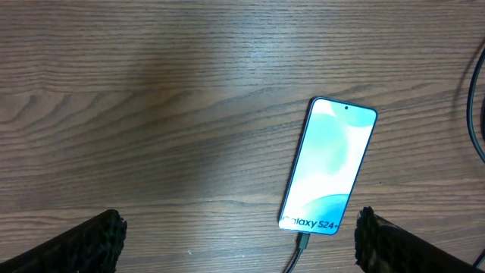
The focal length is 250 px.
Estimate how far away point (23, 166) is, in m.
0.251
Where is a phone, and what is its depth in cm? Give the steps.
Position in the image: (329, 167)
Edges: (308, 232), (345, 102)
Span in pixels = sqrt((345 - 308)**2 + (232 - 102)**2) = 135 px
Actual span ~ 15.8 cm
Depth = focal length * actual span / span in pixels = 250 * 15.8 / 135 = 29.3 cm
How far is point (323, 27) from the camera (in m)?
0.243
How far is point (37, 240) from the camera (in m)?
0.274
